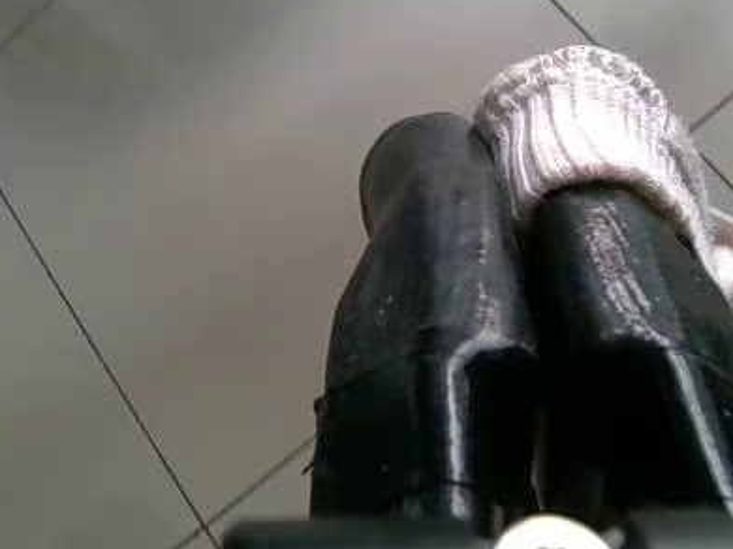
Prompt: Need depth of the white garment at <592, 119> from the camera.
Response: 2.9 in from the camera.

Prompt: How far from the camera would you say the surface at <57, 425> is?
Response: Roughly 32.1 in.

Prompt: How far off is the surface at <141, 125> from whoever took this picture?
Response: About 31.8 in.

